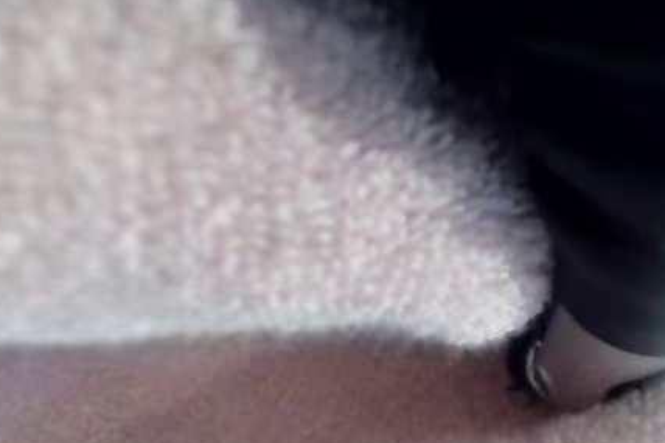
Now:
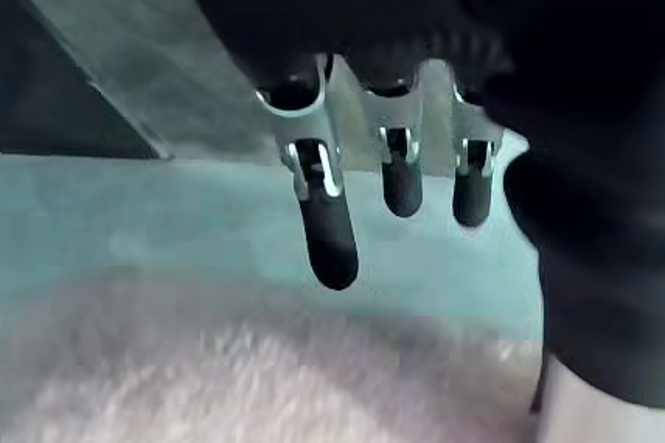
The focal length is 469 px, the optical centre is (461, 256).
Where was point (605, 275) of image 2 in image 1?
on the gripper
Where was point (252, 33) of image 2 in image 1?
moved
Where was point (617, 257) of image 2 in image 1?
on the gripper
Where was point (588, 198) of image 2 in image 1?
on the gripper
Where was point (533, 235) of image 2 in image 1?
on the gripper
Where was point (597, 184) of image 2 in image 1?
on the gripper
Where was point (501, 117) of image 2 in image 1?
on the gripper
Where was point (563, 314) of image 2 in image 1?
on the gripper
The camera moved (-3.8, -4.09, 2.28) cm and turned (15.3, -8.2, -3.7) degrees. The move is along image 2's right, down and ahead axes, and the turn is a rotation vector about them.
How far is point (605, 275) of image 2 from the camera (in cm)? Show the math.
In image 1: it moves with the camera, so can't triangulate
Depth ≈ 6.3 cm
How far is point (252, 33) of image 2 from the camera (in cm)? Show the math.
In image 1: it moved, so can't triangulate
Depth ≈ 7.6 cm
